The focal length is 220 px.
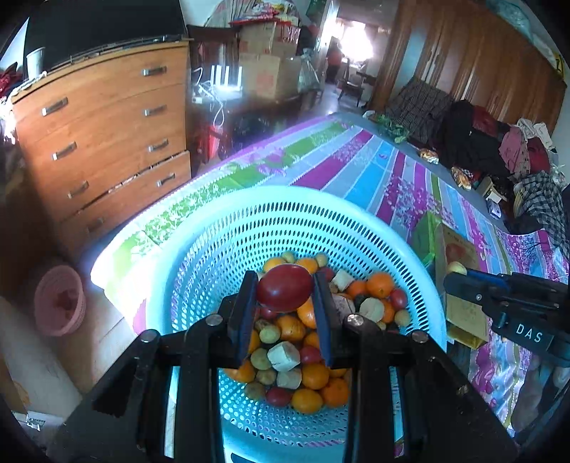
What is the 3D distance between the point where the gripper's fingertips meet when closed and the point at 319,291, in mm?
36

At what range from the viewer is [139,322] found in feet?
0.768

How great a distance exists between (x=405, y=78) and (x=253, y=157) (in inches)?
72.48

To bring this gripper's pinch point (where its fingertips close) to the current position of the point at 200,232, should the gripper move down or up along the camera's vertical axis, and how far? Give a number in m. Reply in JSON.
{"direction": "up", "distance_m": 0.029}

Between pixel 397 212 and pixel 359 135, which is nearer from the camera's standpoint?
pixel 397 212

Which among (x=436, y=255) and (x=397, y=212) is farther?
(x=397, y=212)

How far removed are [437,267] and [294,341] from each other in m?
0.267

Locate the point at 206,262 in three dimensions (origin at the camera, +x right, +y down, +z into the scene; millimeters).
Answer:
(-90, 43, 248)

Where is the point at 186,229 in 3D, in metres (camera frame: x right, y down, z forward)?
(-0.098, 0.003, 0.210)

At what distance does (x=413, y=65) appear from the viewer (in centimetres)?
125.7

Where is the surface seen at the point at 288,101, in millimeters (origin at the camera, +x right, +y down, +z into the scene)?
(50, -936, 1449)

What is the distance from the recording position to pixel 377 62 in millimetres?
2898

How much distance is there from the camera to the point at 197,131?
3.717ft

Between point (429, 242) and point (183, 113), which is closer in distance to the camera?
point (429, 242)

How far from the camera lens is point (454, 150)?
1.154 metres

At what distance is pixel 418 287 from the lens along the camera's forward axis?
25.5 cm

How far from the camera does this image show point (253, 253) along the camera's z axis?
1.016ft

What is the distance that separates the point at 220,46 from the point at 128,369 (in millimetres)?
1640

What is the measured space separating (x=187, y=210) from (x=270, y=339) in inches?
10.38

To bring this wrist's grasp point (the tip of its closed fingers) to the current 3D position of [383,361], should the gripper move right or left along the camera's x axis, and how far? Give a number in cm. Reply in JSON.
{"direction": "right", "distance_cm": 3.3}

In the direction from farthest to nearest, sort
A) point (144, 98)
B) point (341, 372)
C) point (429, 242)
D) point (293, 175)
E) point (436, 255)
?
point (144, 98), point (293, 175), point (429, 242), point (436, 255), point (341, 372)

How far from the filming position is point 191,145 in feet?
3.640

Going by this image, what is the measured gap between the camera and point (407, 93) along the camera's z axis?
138.5 cm

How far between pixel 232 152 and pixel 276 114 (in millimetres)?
454

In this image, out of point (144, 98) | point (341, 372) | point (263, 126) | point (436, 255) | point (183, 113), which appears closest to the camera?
point (341, 372)

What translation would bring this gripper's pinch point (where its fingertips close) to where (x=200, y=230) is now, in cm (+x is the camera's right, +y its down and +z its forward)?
(-8.7, -3.1, 9.3)

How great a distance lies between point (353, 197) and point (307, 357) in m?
0.403
